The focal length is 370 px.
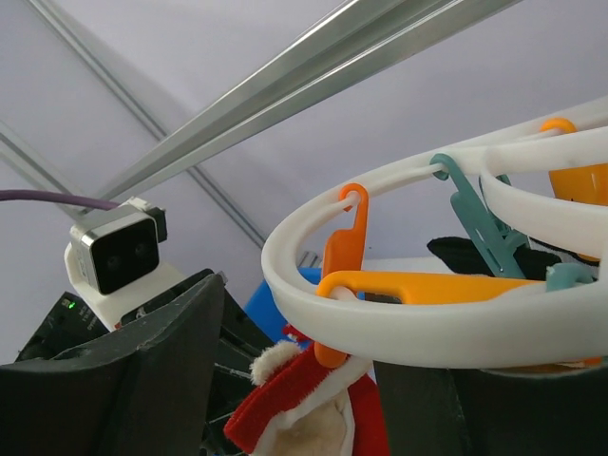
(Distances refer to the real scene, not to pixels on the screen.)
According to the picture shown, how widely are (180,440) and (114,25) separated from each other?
834mm

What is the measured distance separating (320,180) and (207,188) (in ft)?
1.14

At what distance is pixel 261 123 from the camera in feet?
0.74

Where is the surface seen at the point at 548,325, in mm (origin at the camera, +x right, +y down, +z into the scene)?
(43, 17, 65)

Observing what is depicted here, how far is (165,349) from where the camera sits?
0.274ft

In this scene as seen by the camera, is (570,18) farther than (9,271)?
No

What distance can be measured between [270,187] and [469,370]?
31.91 inches

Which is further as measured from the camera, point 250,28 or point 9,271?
point 9,271

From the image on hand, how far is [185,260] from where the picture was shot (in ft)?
2.99

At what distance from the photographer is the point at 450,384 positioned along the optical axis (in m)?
0.07

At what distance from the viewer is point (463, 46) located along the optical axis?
43.2cm

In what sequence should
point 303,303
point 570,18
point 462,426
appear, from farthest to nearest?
1. point 570,18
2. point 303,303
3. point 462,426

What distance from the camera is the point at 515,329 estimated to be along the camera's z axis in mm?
66

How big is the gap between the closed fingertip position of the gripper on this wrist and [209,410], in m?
0.11

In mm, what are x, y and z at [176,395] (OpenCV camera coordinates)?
(-31, 40, 91)

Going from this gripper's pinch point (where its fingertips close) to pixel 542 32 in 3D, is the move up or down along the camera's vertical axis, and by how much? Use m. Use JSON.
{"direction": "up", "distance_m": 0.227}

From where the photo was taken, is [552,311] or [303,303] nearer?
[552,311]

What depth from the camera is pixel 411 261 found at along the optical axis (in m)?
0.78

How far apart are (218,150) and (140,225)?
0.09 m

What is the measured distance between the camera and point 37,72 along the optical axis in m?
0.75

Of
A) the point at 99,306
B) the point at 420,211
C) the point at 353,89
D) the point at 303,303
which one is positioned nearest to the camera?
the point at 303,303

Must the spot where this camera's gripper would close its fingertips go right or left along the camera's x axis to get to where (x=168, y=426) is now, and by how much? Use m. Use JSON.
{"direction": "left", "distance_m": 0.028}

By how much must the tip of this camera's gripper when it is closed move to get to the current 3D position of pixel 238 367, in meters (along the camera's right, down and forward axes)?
(-0.030, 0.051, 0.045)

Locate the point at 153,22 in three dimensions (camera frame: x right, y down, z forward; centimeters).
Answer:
(-26.8, -37.2, 65.6)

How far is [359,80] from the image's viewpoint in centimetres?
16.9

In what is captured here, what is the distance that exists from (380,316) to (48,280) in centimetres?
82.3

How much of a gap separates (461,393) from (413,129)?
0.54m
